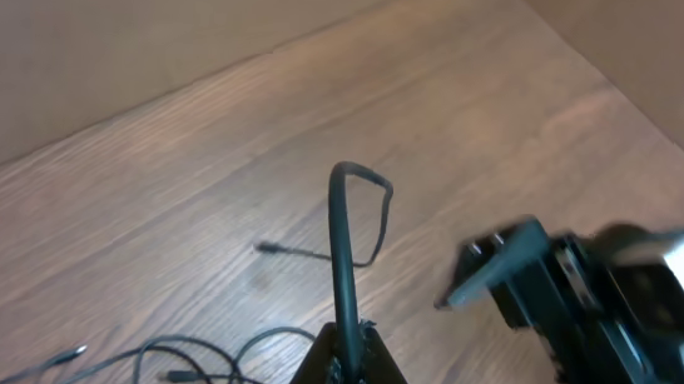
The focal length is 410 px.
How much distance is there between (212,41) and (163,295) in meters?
0.352

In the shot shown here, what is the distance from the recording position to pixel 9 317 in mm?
450

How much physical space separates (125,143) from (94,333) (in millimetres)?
248

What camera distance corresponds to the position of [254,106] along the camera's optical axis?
0.628 m

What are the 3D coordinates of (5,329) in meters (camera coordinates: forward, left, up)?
(0.444, 0.363, -0.149)

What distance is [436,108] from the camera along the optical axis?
70.2cm

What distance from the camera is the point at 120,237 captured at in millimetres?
508

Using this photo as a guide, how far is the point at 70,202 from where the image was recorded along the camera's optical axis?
0.515m

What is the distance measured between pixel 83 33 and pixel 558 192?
0.711 m

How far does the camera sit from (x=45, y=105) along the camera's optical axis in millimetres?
495

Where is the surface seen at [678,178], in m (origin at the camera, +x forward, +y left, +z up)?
(0.754, -0.645, 0.027)

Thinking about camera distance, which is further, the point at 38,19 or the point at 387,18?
the point at 387,18

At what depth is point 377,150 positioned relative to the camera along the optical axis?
63.9cm

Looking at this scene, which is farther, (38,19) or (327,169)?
(327,169)

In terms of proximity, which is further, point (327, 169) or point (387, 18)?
point (387, 18)

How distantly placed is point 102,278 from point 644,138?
0.953 metres

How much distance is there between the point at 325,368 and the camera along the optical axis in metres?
0.069
